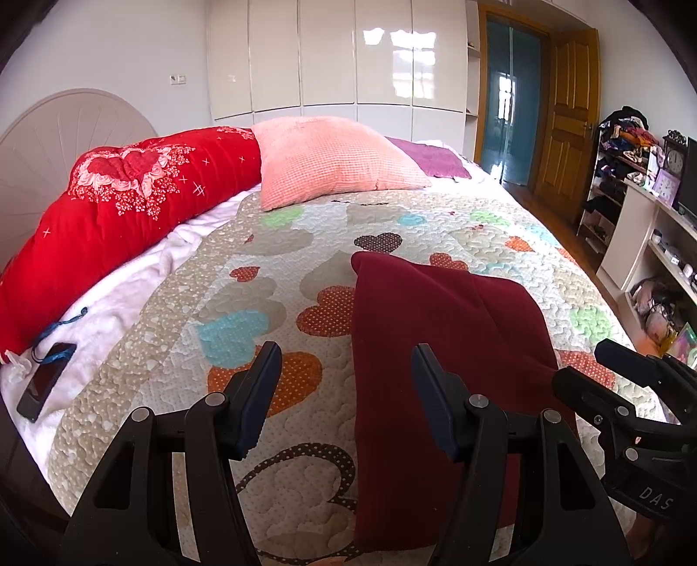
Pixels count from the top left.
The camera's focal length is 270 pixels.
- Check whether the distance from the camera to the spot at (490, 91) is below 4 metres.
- Yes
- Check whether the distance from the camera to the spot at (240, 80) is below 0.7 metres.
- No
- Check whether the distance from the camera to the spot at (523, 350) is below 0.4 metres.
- Yes
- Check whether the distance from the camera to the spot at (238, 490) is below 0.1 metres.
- No
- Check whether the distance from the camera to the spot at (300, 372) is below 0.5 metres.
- Yes
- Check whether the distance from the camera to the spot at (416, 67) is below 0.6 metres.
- No
